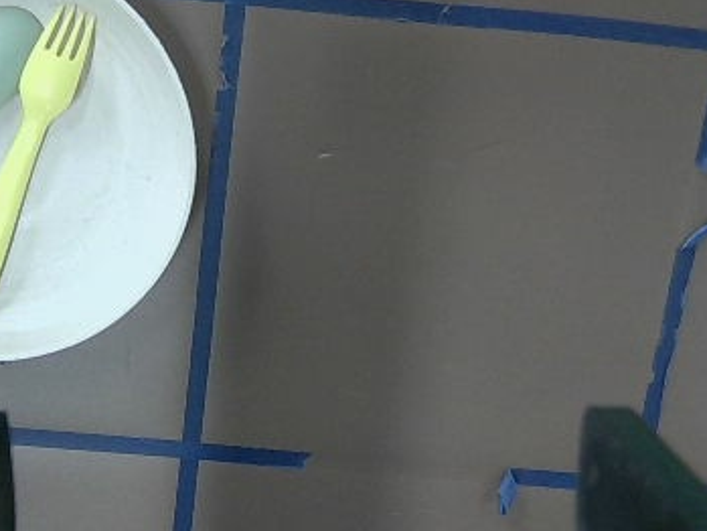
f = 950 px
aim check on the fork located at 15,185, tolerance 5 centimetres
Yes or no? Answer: no
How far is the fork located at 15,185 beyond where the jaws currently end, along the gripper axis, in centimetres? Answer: Approx. 29.4 centimetres.
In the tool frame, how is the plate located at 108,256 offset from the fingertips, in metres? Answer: It's 0.076 metres to the left, 0.050 metres down and 0.300 metres forward in the gripper's frame.
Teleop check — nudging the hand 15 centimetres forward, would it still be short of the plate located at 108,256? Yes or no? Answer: yes
